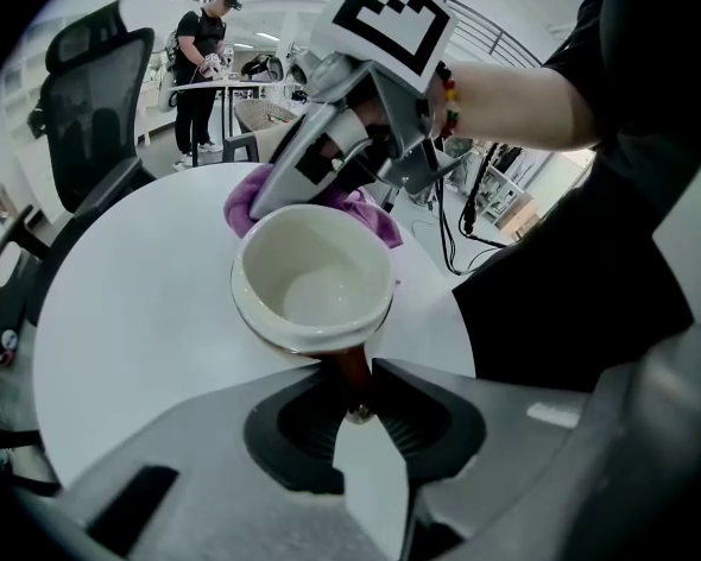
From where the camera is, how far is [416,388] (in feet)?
0.223

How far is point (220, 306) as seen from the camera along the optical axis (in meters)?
0.135

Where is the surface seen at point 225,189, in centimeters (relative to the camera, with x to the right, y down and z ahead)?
(-17.2, -12.3, 20.1)

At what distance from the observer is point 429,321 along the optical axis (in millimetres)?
189

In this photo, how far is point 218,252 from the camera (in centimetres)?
15.7

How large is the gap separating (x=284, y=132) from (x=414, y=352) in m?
0.716

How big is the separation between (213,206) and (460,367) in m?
0.349

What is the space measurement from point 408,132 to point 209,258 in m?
0.196

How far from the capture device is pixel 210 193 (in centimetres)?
19.0

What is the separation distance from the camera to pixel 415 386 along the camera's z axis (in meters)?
0.069

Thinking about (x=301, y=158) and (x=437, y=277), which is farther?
(x=437, y=277)

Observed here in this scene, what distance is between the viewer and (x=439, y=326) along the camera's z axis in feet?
0.624

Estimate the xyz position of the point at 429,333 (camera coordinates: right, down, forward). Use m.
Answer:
(0.086, 0.058, 0.182)

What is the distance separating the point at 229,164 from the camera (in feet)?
0.754

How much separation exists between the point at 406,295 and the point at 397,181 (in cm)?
12.1

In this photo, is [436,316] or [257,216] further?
[436,316]

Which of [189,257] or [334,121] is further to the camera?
[189,257]
